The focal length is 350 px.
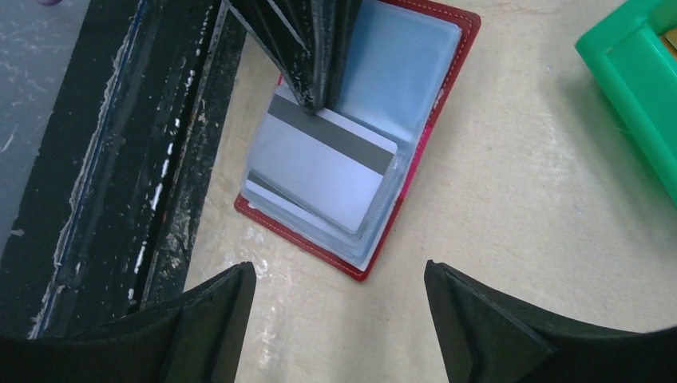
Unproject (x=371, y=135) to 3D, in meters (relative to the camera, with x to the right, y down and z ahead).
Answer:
(0.014, -0.033, 0.187)

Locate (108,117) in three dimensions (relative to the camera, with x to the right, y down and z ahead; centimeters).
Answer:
(-18.2, -6.1, 26.4)

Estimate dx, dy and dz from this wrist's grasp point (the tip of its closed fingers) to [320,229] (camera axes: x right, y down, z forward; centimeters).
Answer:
(-1.3, -0.6, 6.5)

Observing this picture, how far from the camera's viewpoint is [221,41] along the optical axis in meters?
0.27

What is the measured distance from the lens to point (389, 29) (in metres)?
0.18

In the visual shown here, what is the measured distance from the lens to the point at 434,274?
13.7 centimetres

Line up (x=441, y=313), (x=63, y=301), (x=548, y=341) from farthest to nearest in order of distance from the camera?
(x=63, y=301) → (x=441, y=313) → (x=548, y=341)

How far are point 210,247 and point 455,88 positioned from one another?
19.7 centimetres

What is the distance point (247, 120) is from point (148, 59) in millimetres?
101

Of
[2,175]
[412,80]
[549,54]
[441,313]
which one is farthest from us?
[2,175]

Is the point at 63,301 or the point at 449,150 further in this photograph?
the point at 63,301

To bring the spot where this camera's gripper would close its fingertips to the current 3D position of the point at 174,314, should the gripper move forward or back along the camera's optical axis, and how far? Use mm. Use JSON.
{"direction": "back", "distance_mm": 63}

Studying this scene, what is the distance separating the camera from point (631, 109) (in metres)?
0.18

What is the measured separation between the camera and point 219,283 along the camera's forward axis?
4.38 inches

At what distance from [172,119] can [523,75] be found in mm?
248

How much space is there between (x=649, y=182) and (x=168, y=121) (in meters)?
0.32

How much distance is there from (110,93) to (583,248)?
13.60 inches

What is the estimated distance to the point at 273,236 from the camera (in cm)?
23.2

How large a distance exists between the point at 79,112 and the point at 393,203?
0.26 meters

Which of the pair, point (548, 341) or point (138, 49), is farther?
point (138, 49)

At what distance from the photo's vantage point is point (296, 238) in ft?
0.74

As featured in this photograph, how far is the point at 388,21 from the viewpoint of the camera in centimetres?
17.7

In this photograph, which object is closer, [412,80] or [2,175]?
[412,80]

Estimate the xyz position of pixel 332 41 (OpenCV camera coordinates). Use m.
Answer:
(-0.006, -0.074, 0.165)

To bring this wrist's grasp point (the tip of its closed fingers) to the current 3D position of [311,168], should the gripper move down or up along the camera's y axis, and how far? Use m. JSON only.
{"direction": "up", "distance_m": 0.042}

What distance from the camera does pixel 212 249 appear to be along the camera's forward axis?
23.8 cm

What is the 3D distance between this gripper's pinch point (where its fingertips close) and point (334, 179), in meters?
0.06
